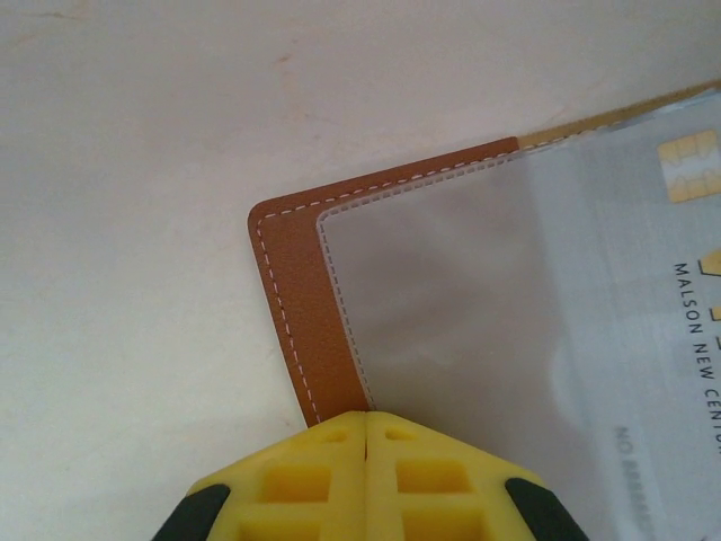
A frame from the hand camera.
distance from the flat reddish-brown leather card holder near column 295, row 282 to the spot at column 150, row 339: 36 mm.
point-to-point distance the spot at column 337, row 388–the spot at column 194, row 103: 69 mm.
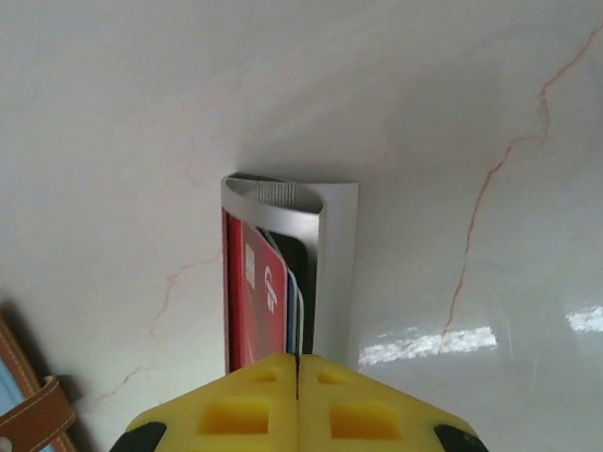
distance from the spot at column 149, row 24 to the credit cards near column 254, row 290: 97 mm.
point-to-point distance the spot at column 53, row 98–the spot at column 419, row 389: 175 mm.
